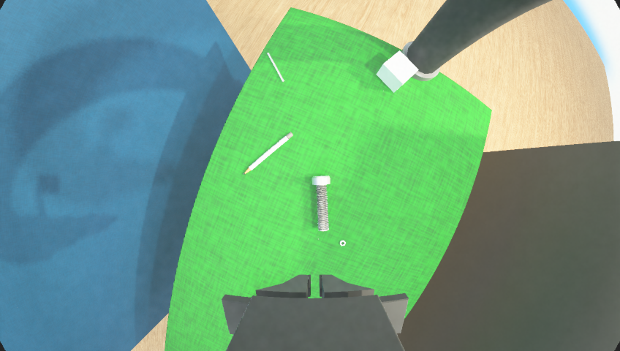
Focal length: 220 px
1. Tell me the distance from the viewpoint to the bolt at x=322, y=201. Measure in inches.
14.5 in
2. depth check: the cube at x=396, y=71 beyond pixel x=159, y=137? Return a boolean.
false
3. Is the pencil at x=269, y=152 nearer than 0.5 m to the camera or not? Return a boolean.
true
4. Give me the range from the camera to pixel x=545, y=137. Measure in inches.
38.4 in
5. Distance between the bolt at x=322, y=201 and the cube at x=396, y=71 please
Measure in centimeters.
26.4 cm
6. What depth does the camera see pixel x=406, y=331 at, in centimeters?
59.8 cm
